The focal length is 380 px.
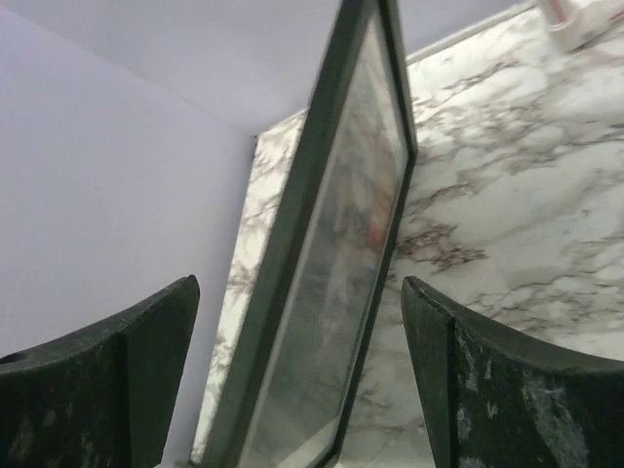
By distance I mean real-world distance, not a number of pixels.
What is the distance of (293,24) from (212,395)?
67.9 centimetres

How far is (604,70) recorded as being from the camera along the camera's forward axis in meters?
0.398

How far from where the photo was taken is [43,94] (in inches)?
26.27

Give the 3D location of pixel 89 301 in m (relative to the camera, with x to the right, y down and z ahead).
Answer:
(-0.406, 0.117, 0.681)

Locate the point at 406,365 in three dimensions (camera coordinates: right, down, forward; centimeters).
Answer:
(11.1, 15.6, 46.3)

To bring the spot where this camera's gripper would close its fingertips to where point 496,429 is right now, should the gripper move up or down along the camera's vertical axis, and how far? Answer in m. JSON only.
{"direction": "down", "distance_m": 0.018}

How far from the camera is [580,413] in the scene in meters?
0.053

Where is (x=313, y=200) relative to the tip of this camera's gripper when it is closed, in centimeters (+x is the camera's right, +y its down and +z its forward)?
(0.5, -4.1, 8.0)

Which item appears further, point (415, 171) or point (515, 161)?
point (415, 171)

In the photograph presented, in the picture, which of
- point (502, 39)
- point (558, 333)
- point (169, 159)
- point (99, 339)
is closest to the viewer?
point (99, 339)

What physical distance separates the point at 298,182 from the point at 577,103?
0.365 m

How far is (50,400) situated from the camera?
6.7 cm

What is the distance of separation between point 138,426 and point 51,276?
26.79 inches

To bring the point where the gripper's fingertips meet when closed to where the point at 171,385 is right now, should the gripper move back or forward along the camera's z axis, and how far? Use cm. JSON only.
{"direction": "back", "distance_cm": 2.8}

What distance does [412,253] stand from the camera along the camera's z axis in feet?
1.655

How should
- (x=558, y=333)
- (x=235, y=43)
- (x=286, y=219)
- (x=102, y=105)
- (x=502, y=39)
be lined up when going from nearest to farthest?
1. (x=286, y=219)
2. (x=558, y=333)
3. (x=502, y=39)
4. (x=235, y=43)
5. (x=102, y=105)

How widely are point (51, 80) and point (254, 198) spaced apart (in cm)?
42.6

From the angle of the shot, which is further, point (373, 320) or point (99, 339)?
point (373, 320)

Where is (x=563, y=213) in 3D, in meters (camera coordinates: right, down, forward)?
(0.254, -0.024, 0.387)

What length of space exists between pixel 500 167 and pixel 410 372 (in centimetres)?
26.8

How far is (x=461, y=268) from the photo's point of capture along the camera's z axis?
44.8 cm

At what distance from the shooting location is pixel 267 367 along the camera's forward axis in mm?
220

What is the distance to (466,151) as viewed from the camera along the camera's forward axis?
0.491 meters

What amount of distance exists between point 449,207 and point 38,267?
0.661 metres

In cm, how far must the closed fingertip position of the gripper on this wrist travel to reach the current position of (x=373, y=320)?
38.2

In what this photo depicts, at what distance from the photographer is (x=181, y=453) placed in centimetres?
76.4

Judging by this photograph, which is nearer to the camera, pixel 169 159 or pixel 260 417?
pixel 260 417
